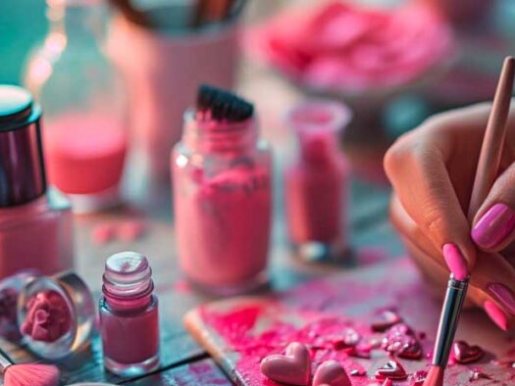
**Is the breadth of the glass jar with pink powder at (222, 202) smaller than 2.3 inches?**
Yes.

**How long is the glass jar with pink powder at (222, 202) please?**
3.0 inches.

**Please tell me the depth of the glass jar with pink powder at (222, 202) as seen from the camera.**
23.9 inches.

